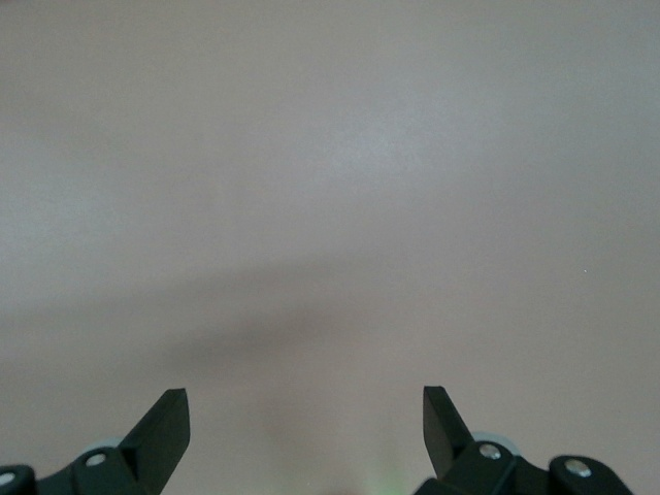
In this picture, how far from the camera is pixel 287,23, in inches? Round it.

24 in, roughly.

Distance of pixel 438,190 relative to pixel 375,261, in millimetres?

Approximately 153 mm.

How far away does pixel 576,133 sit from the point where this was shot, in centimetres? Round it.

It's about 62 cm away.

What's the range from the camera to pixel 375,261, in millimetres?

Its depth is about 660 mm.

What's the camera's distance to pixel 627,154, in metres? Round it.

Estimated at 0.63 m.

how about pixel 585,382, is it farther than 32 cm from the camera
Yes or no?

yes

